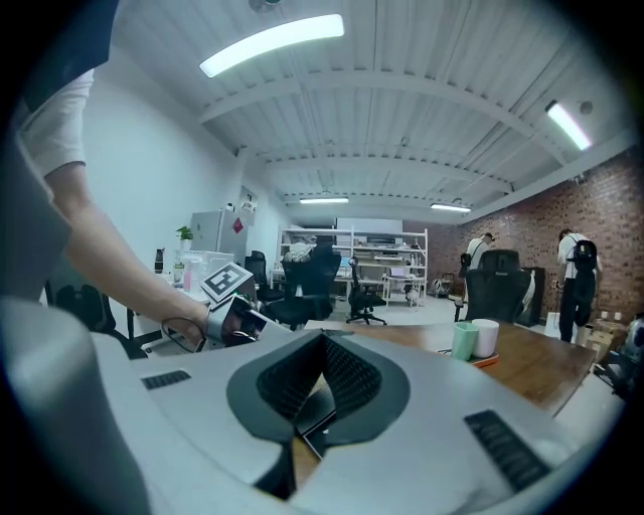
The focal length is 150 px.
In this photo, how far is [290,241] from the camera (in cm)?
408.0

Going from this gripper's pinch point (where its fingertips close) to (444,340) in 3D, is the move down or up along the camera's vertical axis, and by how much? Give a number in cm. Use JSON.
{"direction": "down", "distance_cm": 24.0}

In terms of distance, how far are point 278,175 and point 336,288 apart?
289.0cm

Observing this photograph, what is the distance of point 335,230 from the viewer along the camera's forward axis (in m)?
3.765

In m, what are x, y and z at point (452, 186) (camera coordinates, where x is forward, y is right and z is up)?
(2.614, 2.885, 1.544)

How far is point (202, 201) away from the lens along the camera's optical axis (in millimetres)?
1661

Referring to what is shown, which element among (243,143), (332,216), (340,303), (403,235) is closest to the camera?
(243,143)

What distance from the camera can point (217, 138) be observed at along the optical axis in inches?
65.02

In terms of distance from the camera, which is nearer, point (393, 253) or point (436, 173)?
point (436, 173)

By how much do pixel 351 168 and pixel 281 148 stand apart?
1.280 meters

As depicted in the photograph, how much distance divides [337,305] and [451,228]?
447.9cm

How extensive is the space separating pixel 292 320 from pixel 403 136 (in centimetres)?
270.6

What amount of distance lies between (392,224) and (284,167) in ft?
10.357

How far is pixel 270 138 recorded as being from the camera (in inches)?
77.49

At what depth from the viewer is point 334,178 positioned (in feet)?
10.324

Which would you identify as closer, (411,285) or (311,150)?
(311,150)

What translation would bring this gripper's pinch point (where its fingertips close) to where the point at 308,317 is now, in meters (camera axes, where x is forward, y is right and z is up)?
(1.136, -0.121, -0.479)

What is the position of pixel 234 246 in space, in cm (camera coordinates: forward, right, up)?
(161.6, -102.7, 9.9)

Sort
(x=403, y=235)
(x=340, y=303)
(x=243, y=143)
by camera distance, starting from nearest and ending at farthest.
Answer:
(x=243, y=143), (x=340, y=303), (x=403, y=235)

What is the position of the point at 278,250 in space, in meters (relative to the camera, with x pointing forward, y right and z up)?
(3.900, -1.190, 0.118)

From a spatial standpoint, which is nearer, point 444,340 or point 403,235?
point 444,340

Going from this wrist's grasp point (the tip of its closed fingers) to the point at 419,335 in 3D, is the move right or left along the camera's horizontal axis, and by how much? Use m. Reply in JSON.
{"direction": "right", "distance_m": 0.348}

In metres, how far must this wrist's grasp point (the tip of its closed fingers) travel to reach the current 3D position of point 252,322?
0.118

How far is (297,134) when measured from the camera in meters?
1.909

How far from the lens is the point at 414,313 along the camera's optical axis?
2.676 m

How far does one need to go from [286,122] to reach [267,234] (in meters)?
2.340

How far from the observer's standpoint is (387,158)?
89.29 inches
